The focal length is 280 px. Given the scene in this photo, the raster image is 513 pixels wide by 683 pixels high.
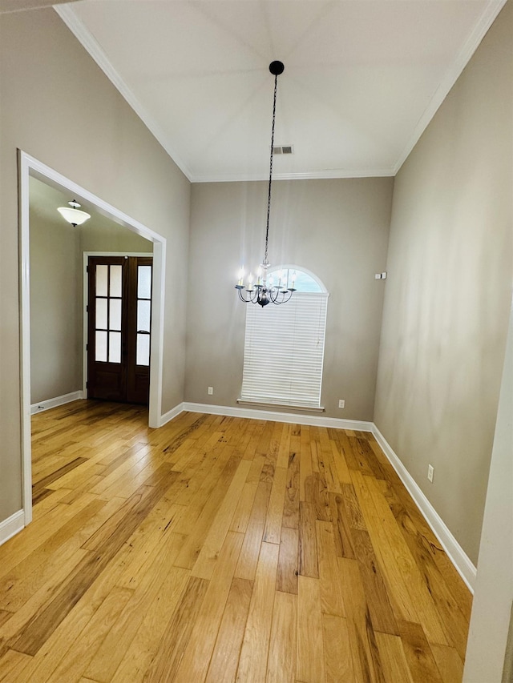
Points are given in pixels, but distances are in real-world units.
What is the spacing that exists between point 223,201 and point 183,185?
1.86 feet

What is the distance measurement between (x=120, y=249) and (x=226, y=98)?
270cm

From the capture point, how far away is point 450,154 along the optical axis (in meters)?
2.16

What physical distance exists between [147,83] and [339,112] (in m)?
1.77

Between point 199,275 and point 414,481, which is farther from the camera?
point 199,275

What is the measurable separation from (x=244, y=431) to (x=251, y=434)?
13 cm

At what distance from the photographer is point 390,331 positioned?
3.35 meters

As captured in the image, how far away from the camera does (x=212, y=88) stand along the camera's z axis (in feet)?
8.02

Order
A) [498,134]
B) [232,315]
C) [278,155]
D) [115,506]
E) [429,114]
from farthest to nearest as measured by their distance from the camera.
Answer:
[232,315]
[278,155]
[429,114]
[115,506]
[498,134]

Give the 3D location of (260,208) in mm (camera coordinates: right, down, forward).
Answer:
(51, -1866, 3875)

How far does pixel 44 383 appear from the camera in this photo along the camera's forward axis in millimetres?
4066

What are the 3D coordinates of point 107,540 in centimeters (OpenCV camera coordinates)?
(-95, 128, 177)

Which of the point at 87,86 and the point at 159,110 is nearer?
the point at 87,86

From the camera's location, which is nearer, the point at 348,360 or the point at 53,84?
the point at 53,84

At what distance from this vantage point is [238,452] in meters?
3.04

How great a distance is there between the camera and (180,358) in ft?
13.4

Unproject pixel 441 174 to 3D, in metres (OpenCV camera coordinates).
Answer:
(1.53, -1.39, 2.29)

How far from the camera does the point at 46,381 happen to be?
4105 millimetres

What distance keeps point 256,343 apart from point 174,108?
110 inches

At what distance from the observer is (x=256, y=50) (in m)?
2.08

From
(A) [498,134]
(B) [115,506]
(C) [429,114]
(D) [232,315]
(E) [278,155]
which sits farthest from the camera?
(D) [232,315]

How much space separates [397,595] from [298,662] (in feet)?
2.21

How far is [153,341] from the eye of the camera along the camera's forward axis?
3.47 metres
